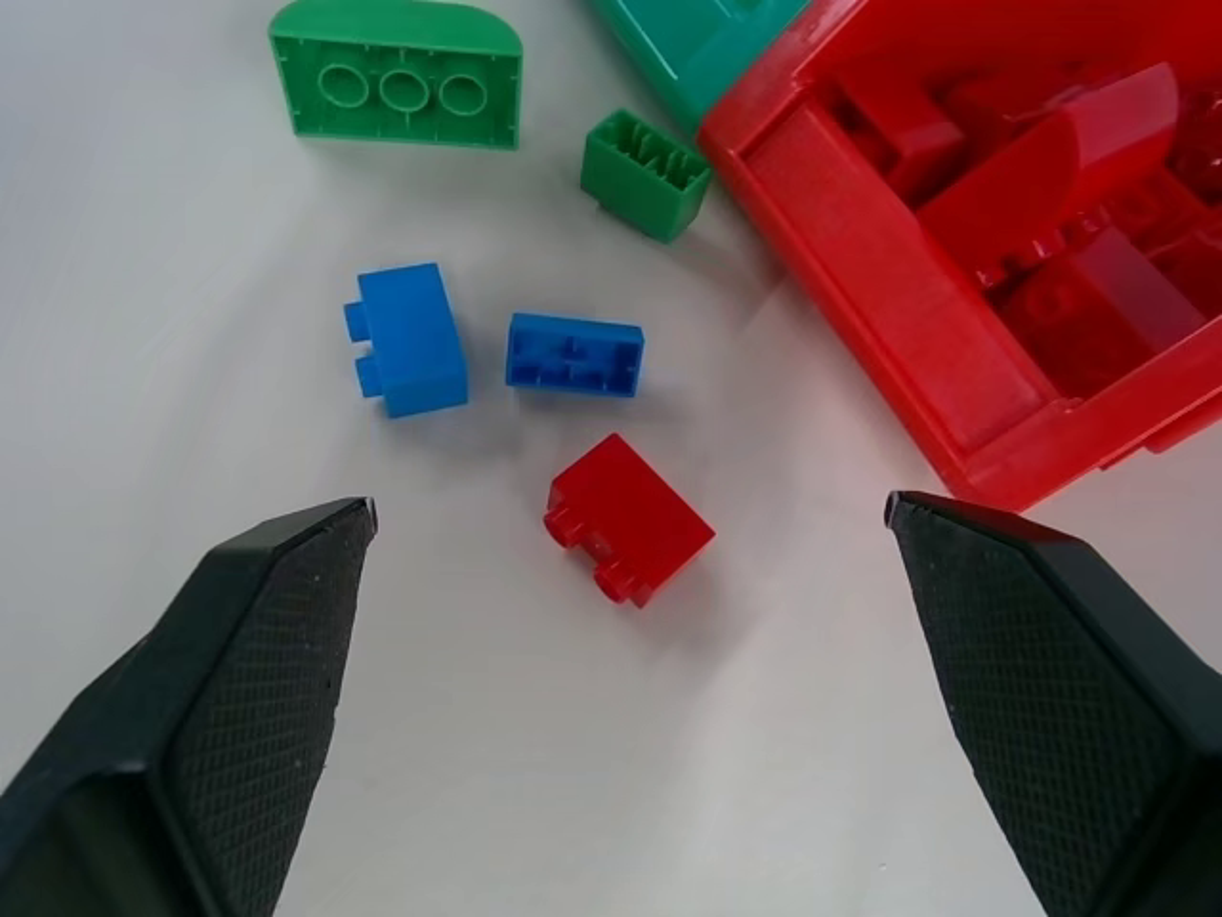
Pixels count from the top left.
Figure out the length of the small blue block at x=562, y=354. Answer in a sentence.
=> Physically, the small blue block at x=562, y=354 is about 3.2cm in length.
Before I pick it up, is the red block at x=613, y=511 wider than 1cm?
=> Yes
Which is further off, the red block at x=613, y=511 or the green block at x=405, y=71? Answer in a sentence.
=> Of the red block at x=613, y=511 and the green block at x=405, y=71, the more remote from the camera is the green block.
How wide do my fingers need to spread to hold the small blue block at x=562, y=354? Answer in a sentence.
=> To grasp the small blue block at x=562, y=354, the gripper must open about 1.7cm.
